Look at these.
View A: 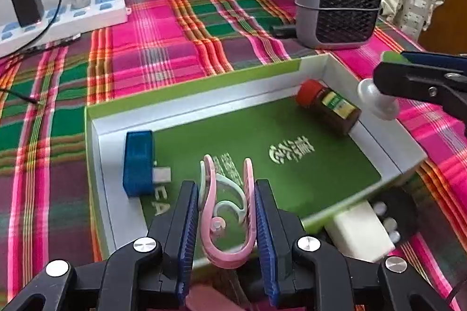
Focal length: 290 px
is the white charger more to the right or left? Right
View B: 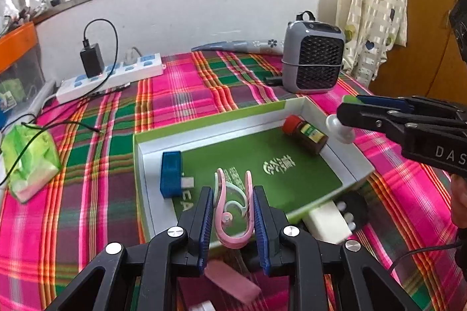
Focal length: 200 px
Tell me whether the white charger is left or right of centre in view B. Right
